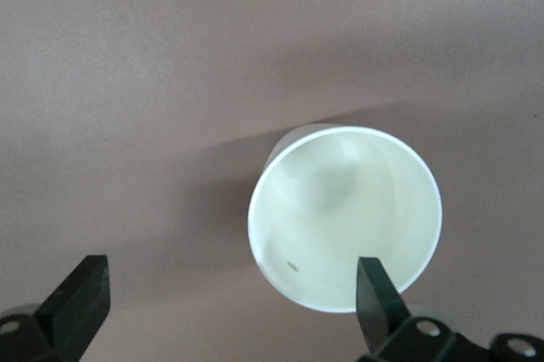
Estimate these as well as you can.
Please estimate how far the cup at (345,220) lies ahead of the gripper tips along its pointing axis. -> 73 millimeters
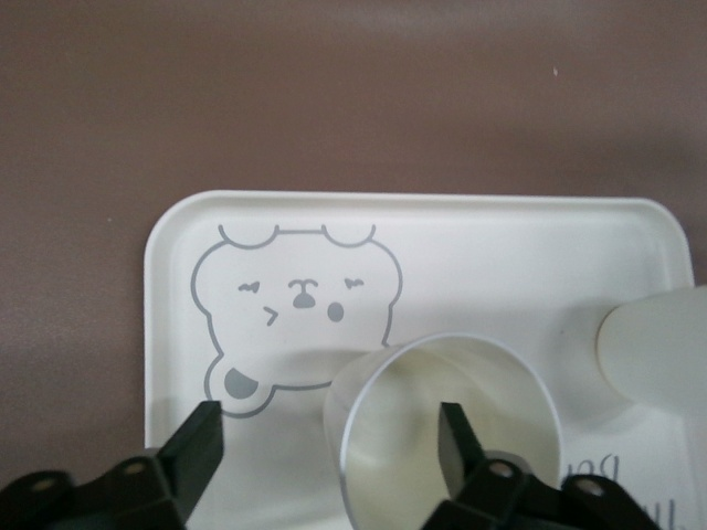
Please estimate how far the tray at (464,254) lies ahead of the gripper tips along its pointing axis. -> 74 millimeters
